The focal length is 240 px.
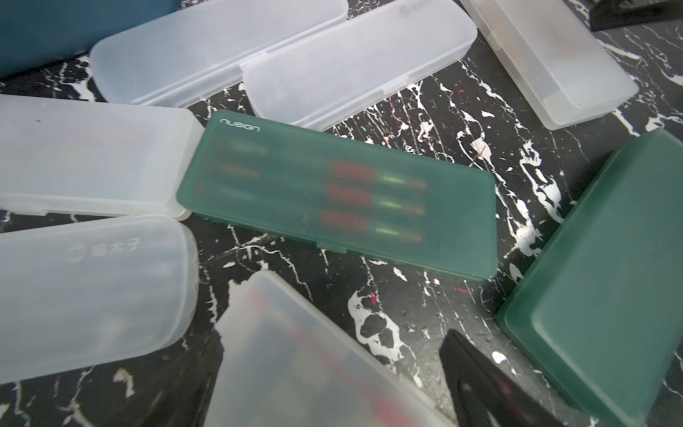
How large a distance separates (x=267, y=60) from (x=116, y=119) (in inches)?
4.53

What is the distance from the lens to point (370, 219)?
150mm

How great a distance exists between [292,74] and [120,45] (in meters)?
0.14

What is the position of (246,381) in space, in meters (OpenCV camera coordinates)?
(-0.050, 0.092, 0.136)

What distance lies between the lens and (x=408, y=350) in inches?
5.76

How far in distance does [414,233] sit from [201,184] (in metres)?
0.14

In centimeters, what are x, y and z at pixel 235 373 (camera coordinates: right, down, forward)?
(-5.7, 8.9, 13.7)

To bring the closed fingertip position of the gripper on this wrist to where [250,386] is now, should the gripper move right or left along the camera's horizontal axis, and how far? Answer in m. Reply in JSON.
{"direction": "left", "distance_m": 0.048}

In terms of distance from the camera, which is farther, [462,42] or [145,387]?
[462,42]

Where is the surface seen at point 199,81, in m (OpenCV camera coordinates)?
(-0.107, -0.094, 0.191)

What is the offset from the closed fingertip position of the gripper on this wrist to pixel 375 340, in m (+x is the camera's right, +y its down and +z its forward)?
(0.025, 0.026, 0.052)

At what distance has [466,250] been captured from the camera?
144mm

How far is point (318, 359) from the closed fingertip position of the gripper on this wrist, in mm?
55

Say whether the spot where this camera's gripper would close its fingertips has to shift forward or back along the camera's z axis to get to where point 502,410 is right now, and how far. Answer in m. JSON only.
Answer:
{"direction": "back", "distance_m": 0.028}

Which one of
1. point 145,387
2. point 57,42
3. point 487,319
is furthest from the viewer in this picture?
point 57,42

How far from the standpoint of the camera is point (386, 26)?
0.22m

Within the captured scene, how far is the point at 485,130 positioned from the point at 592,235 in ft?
0.33

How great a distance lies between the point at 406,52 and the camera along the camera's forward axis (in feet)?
0.70

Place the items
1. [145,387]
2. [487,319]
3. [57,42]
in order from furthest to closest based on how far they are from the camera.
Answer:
1. [57,42]
2. [487,319]
3. [145,387]

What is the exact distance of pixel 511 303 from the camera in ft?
0.49

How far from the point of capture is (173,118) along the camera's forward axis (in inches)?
6.32

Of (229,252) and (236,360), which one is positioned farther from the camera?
(229,252)

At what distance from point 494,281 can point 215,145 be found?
20.7cm

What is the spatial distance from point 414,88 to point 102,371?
11.27 inches

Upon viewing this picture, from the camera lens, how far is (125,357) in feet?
0.42

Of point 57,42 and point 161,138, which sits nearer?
point 161,138

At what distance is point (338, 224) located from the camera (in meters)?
0.15
